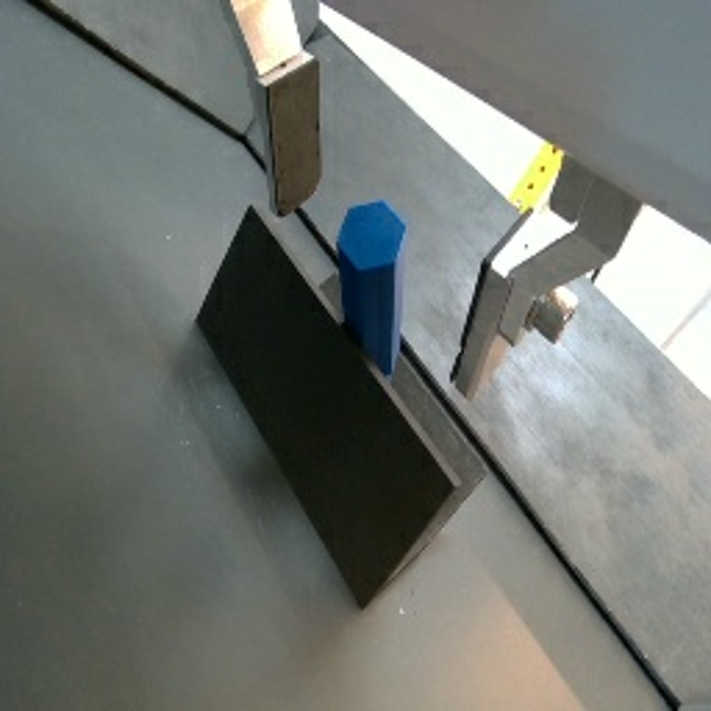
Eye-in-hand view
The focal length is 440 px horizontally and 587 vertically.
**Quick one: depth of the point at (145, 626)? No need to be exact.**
10 centimeters

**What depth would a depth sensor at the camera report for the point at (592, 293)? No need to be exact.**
43 centimeters

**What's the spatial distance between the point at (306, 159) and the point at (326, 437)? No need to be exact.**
8 centimeters

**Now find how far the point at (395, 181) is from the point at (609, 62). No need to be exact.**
44 centimeters

